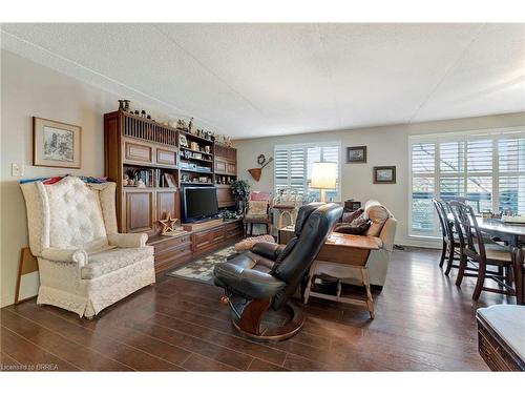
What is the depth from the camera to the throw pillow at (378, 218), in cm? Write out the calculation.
Opposite edges: (377, 204), (377, 236)
Physical size parallel to the image plane ≈ 36.7 cm
Size in pixels = 236 − 204 = 32 px
Focal length ≈ 220 px
Distance from the camera = focal length × physical size / size in pixels = 220 × 36.7 / 32 = 252.3 cm
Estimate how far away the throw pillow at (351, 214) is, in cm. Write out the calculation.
Opposite edges: (341, 219), (363, 212)
Physical size parallel to the image plane ≈ 38.3 cm
Size in pixels = √((363 − 341)² + (219 − 212)²) = 23 px
Distance from the camera = focal length × physical size / size in pixels = 220 × 38.3 / 23 = 366.3 cm
